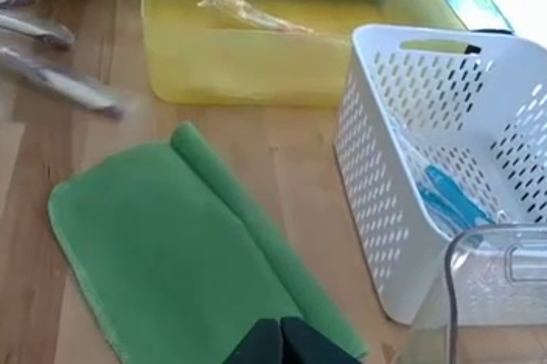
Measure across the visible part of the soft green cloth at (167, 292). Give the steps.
Physical size ≈ 11.5 cm
Opposite edges: (101, 328), (278, 233)
Size in the image = √((278 − 101)² + (328 − 233)²) = 201 px
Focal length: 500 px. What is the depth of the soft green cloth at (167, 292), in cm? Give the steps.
Depth = focal length × physical size / size in the image = 500 × 11.5 / 201 = 28.6 cm
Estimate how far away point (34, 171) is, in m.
0.331
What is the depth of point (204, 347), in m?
0.265
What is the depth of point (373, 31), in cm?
33.5
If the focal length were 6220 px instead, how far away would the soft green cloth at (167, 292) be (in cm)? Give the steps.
Depth = focal length × physical size / size in the image = 6220 × 11.5 / 201 = 355.9 cm
